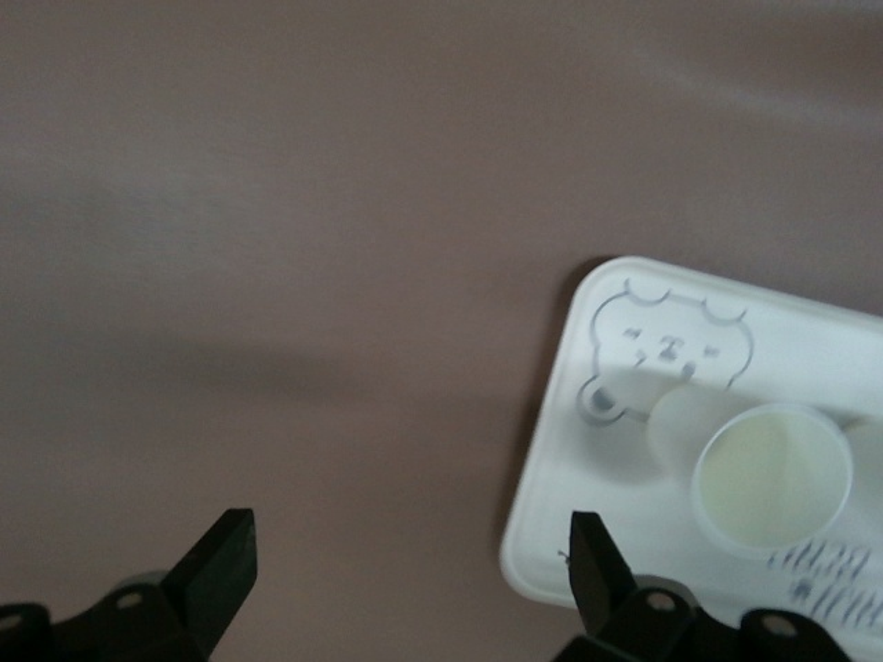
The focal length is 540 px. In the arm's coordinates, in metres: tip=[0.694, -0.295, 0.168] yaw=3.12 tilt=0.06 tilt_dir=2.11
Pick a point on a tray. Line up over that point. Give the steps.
Tray: at (654, 327)
Where the gripper would land: (420, 399)
Offset right in the picture: about 0.143 m
Offset up in the picture: about 0.042 m
Picture right, in the arm's axes = (cos(yaw), sin(yaw)) = (cos(3.12), sin(3.12)) = (-1.000, 0.022)
Picture up, in the arm's axes = (-sin(yaw), cos(yaw)) = (-0.022, -1.000)
Move = offset right * picture right + offset up * picture up = 0.143 * (-1.000, 0.022) + 0.042 * (-0.022, -1.000) = (-0.144, -0.039) m
Target = tip + move = (0.694, -0.295) + (-0.144, -0.039) = (0.550, -0.334) m
Length of the move = sqrt((-0.144)^2 + (-0.039)^2) = 0.149 m
Lined up before moving (within 0.02 m)? 0.149 >= 0.02, so no
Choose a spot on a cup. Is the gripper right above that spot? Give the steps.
Cup: at (770, 483)
Where the gripper would land: (420, 399)
Offset right in the picture: about 0.172 m
Offset up in the picture: about -0.025 m
Picture right, in the arm's axes = (cos(yaw), sin(yaw)) = (cos(3.12), sin(3.12)) = (-1.000, 0.022)
Picture up, in the arm's axes = (-sin(yaw), cos(yaw)) = (-0.022, -1.000)
Move = offset right * picture right + offset up * picture up = 0.172 * (-1.000, 0.022) + (-0.025) * (-0.022, -1.000) = (-0.171, 0.029) m
Target = tip + move = (0.694, -0.295) + (-0.171, 0.029) = (0.523, -0.266) m
Length of the move = sqrt((-0.171)^2 + 0.029^2) = 0.173 m
Lined up (within 0.02 m)? 0.173 >= 0.02, so no
